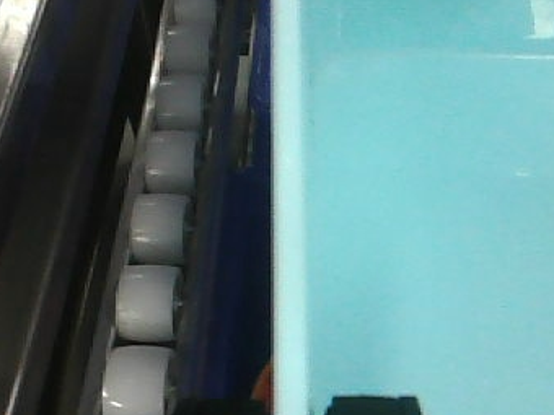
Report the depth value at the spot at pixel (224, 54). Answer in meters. 0.412
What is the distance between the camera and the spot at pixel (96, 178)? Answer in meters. 0.371
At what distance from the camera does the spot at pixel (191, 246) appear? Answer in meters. 0.337
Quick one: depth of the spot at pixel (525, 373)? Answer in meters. 0.199
